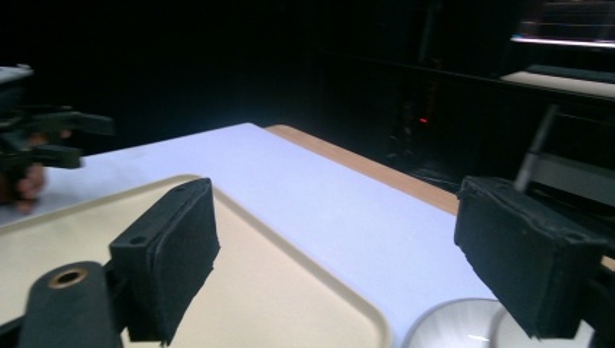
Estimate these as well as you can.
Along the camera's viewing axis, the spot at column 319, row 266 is 12.7 in out.
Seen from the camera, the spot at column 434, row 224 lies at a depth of 16.7 in.
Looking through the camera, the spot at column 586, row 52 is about 53.6 in away.
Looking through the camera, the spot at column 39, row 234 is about 14.0 in away.
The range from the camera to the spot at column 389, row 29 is 59.3 in.
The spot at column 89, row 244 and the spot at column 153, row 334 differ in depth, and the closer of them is the spot at column 153, row 334.
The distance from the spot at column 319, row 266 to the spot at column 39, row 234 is 12.6 in.
